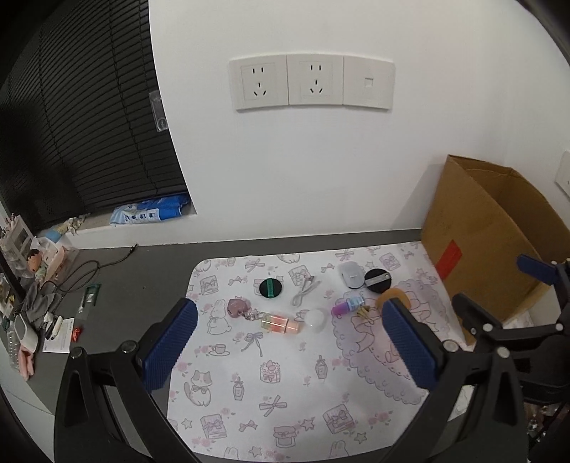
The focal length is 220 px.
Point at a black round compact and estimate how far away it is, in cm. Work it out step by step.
Pixel: (270, 288)
Edge pixels: (259, 288), (281, 288)
Size in the image = 281 - 259 = 22 px
Physical size ~ 4.2 cm
Distance = focal length * physical size / size in the image = 220 * 4.2 / 22 = 42.0 cm
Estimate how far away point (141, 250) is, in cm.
49.5
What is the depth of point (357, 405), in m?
0.240
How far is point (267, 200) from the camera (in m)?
0.429
